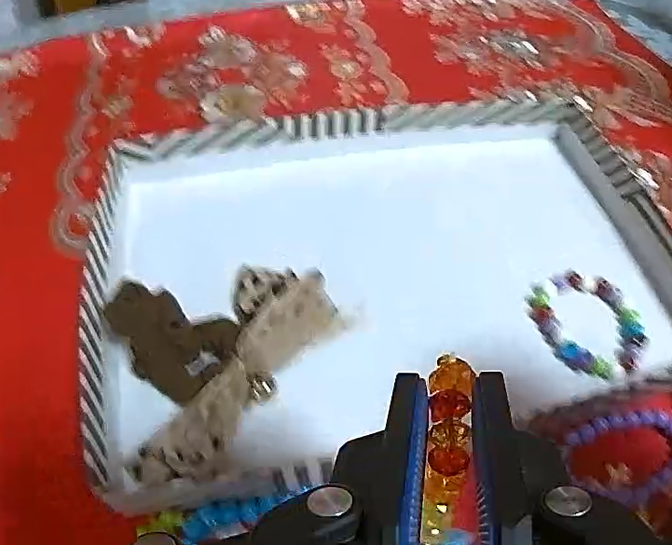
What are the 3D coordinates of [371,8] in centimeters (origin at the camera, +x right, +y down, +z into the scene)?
(2.9, -27.3, 55.3)

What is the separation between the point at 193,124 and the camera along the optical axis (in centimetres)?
42.3

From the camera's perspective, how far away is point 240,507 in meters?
0.23

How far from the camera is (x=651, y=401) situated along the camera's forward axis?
0.26 metres

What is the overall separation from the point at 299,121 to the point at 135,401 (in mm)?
201

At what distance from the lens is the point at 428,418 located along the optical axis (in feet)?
0.37

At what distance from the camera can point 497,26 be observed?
21.31 inches

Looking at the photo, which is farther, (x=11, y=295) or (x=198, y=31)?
(x=198, y=31)

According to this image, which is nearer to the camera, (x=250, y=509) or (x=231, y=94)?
(x=250, y=509)

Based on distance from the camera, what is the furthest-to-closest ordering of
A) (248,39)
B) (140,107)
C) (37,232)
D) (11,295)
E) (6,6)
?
(6,6) > (248,39) > (140,107) > (37,232) > (11,295)

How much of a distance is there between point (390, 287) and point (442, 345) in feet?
0.15

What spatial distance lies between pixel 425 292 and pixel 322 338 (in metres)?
0.07

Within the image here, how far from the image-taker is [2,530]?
0.748ft

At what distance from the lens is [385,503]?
0.277ft

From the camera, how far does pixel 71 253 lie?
34.0cm

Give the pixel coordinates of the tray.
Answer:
(107,289)

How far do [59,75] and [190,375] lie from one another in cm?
36.6

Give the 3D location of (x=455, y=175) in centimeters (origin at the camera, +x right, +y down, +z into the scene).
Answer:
(8.0, -6.6, 37.8)

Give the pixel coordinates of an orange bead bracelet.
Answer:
[449,438]
